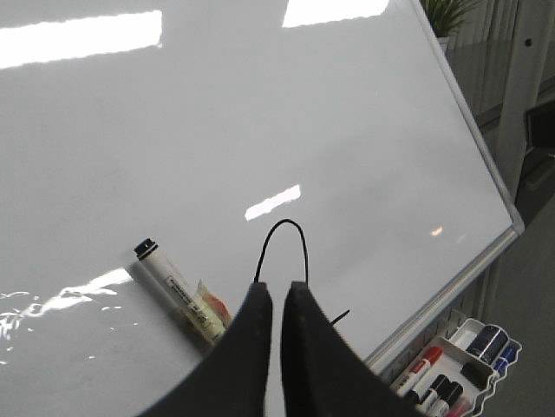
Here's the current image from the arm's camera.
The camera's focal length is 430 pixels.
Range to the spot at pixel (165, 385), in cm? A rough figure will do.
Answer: 28 centimeters
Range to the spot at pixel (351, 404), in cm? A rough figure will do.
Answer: 6 centimeters
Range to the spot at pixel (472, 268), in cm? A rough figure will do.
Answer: 53 centimeters
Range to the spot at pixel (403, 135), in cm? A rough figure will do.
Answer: 52 centimeters
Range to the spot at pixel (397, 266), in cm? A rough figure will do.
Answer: 45 centimeters
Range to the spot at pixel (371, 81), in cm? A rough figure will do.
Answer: 51 centimeters
